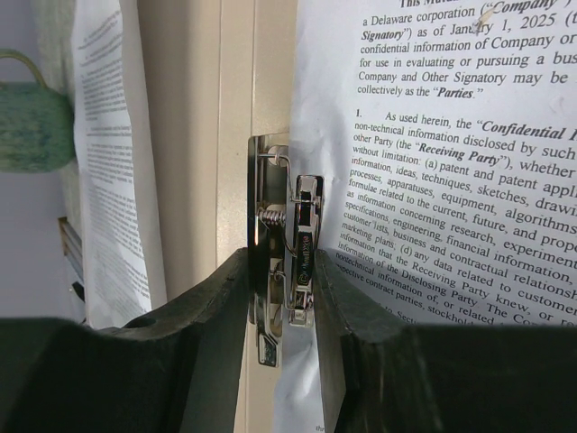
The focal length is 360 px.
Operator: Determine the distance from the point at x=333, y=28 to the point at x=255, y=372. Measure in millimetres.
Robot: 166 millimetres
Operator: i need the depth for the point at x=240, y=127
Measure in millimetres.
Robot: 160 millimetres
Operator: What's the length of the vector from the point at x=431, y=184 to the point at x=276, y=280, in millimetres?
Robot: 71 millimetres
Operator: For this image, determine the depth of the point at x=197, y=400. Measure in millimetres.
Robot: 68 millimetres
Operator: What's the z-distance of the point at x=333, y=28 from the camera, in millimetres?
Robot: 121 millimetres
